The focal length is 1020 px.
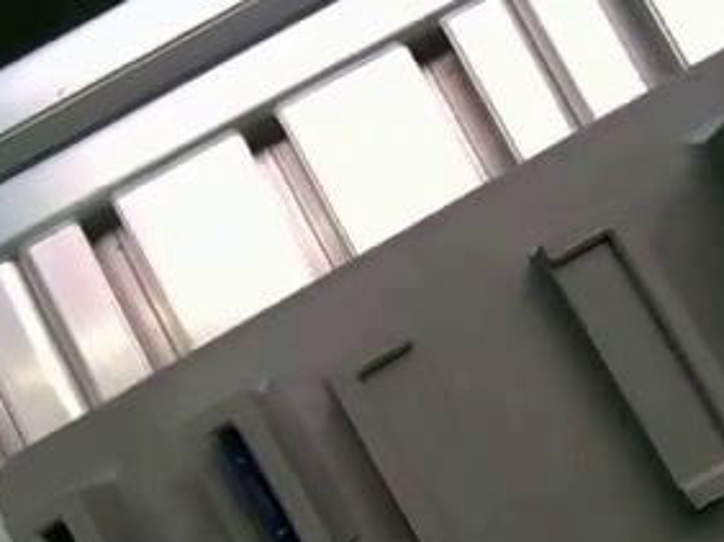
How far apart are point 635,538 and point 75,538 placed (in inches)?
4.22

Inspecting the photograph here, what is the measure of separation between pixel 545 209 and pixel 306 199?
1.97 inches

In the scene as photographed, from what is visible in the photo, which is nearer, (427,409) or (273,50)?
(427,409)

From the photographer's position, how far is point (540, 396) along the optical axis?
202 millimetres

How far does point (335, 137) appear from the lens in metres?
0.219

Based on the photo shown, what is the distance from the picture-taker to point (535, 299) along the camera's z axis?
20.5 cm

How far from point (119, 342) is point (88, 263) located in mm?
18

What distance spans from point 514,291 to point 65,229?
9.5cm

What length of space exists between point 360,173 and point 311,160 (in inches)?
0.42

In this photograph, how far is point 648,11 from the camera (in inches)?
8.76

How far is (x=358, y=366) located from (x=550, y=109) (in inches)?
2.74

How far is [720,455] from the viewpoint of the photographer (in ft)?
0.619

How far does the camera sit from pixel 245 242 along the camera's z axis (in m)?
0.215

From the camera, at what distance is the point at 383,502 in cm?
19.9

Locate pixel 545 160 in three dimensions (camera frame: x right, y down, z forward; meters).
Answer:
(0.037, -0.022, 0.210)

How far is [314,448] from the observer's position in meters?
0.201

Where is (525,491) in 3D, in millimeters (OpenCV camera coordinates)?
(32, 44, 199)

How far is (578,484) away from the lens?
0.199m

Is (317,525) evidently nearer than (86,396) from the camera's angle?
Yes

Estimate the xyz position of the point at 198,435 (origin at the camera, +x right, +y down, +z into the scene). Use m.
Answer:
(-0.030, 0.030, 0.182)

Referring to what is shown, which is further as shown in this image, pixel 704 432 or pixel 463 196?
pixel 463 196
